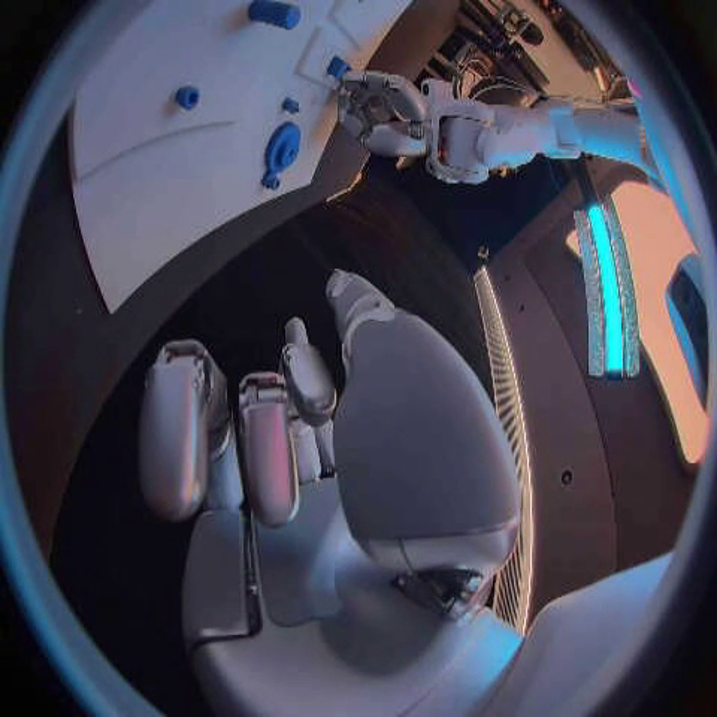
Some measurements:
Query: What depth would a depth sensor at the camera report for the point at (471, 236)?
[1] 4.82 meters
[2] 2.40 meters
Result: [2]
Query: How far from the camera would you say the point at (236, 185) is?
[1] 0.18 meters
[2] 0.11 meters
Result: [1]
Query: Which has the larger distance to the camera, the point at (303, 142) or the point at (179, 266)?
[1] the point at (303, 142)
[2] the point at (179, 266)
Result: [1]
Query: How far does the point at (493, 265) lie from the point of view of this shot?
[1] 9.33 meters
[2] 5.99 meters
[3] 3.84 meters
[4] 2.46 meters
Result: [4]
